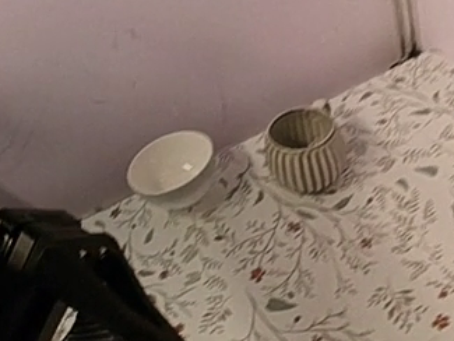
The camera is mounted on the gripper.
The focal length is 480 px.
[request] If the striped grey-and-white cup were pushed directly away from the centre of the photo, which way would it move in the image, left or right?
(A) left (B) right
[reply] B
[request] Is a left pan the correct fix for the striped grey-and-white cup being off-centre?
(A) yes (B) no
[reply] B
